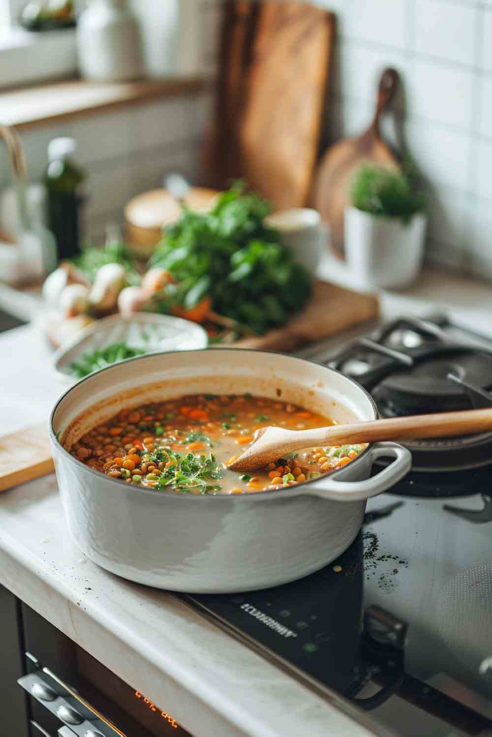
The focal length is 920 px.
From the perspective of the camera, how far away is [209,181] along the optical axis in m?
2.04

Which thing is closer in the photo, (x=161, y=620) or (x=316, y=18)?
(x=161, y=620)

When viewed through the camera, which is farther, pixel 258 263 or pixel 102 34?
pixel 102 34

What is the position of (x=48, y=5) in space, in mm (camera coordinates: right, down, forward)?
(-423, -781, 1977)

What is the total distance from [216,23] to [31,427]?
3.82 ft

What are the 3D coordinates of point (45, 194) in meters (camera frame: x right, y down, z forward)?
(-0.37, -0.32, 1.68)

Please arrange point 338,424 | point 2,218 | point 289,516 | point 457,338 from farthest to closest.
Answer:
point 2,218
point 457,338
point 338,424
point 289,516

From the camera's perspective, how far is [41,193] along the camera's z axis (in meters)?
1.69

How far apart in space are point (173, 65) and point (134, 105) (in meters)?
0.12

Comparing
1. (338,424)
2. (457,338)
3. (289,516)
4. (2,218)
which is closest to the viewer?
(289,516)

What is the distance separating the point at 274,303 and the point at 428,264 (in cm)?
47

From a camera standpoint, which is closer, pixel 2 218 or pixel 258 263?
pixel 258 263

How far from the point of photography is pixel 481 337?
137cm

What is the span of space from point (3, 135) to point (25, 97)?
25cm

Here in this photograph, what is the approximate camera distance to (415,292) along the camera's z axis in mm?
1662

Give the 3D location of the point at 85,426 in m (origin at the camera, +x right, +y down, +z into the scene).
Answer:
(-0.17, 0.06, 0.99)

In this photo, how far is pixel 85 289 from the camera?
1479 millimetres

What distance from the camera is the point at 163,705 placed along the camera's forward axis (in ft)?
2.60

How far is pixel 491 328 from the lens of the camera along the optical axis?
150 centimetres

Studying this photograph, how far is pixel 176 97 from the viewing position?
198cm

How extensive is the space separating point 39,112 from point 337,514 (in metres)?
1.23

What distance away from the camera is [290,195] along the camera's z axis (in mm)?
1858

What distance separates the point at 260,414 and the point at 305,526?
0.26m
